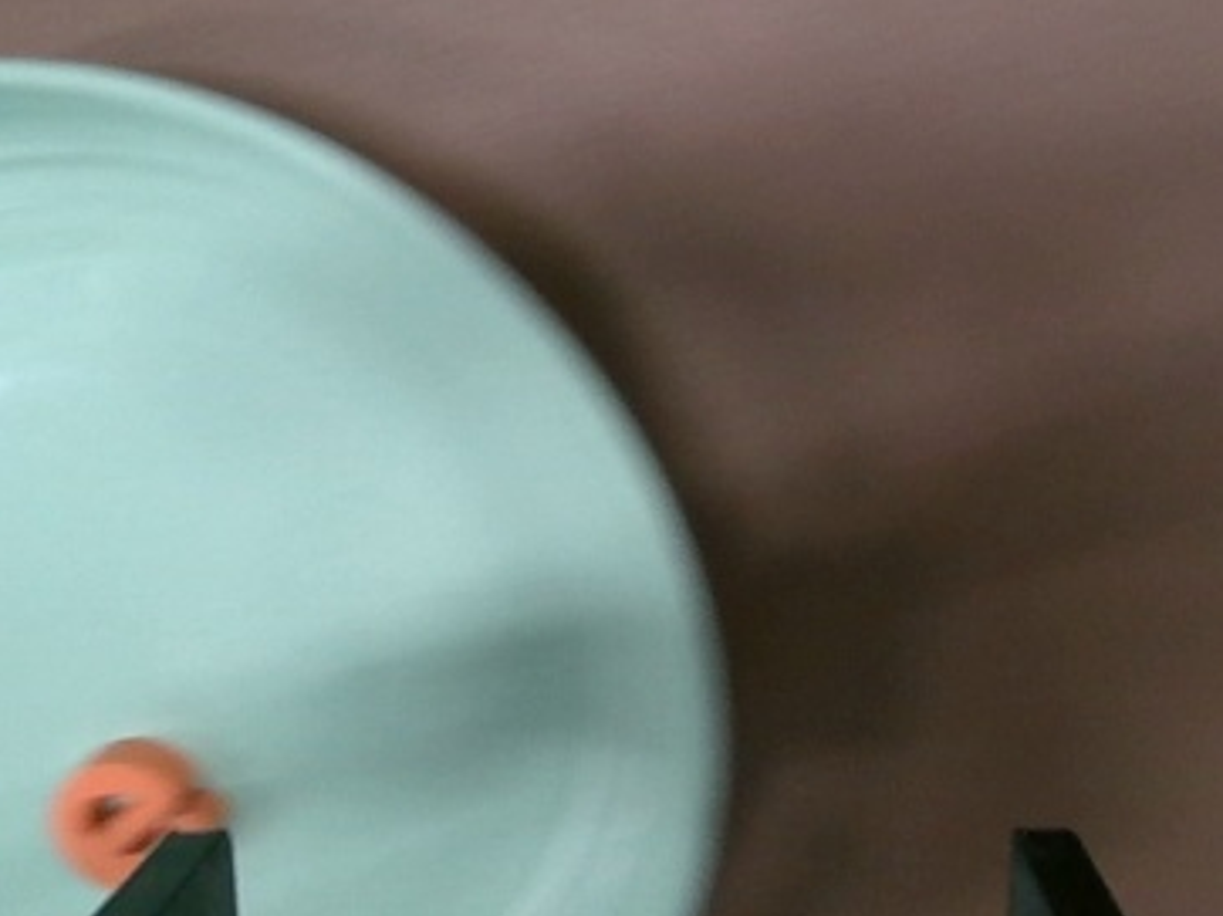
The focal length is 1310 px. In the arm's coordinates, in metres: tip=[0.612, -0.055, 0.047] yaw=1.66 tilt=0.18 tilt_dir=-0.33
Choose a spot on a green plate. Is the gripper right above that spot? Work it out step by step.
Green plate: pixel (25, 515)
Going straight down, the gripper lands at: (655, 730)
Gap right in the picture ≈ -0.104 m
Gap up in the picture ≈ 0.026 m
Picture right, in the arm's axes = (cos(yaw), sin(yaw)) = (cos(1.66), sin(1.66)) = (-0.089, 0.996)
Picture up, in the arm's axes = (-sin(yaw), cos(yaw)) = (-0.996, -0.089)
Move = gap right · picture right + gap up · picture up = -0.104 · (-0.089, 0.996) + 0.026 · (-0.996, -0.089) = (-0.017, -0.106) m
Goal = tip + move = (0.612, -0.055) + (-0.017, -0.106) = (0.595, -0.161) m
Distance to move = √((-0.017)² + (-0.106)²) = 0.107 m
Lined up (within 0.02 m)? 0.107 ≥ 0.02, so no
